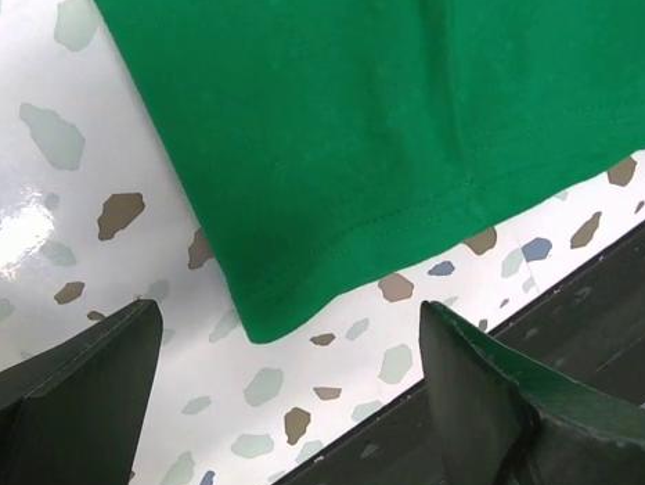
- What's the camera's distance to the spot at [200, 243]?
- Close to 7.2 inches.
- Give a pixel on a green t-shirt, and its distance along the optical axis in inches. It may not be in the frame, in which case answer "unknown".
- [420, 50], 6.9 inches
